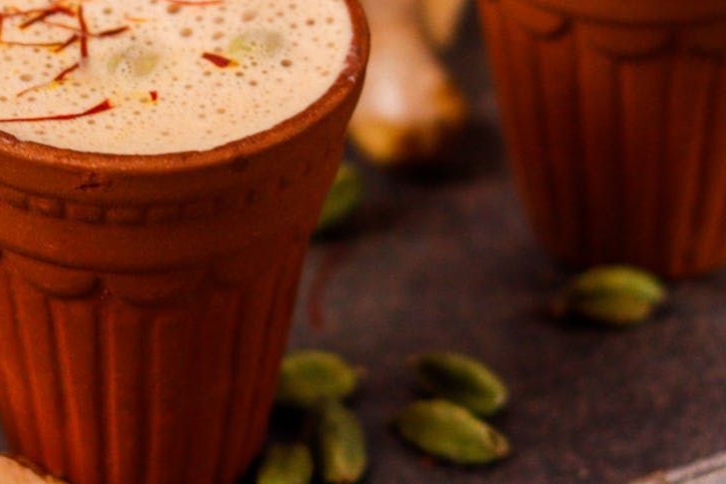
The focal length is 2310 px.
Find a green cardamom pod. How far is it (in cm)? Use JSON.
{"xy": [451, 432], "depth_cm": 36.5}
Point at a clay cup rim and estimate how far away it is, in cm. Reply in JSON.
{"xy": [119, 161], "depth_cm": 30.0}
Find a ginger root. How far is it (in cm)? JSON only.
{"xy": [406, 22], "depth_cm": 43.7}
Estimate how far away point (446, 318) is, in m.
0.398
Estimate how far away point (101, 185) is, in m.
0.302
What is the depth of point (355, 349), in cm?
39.1
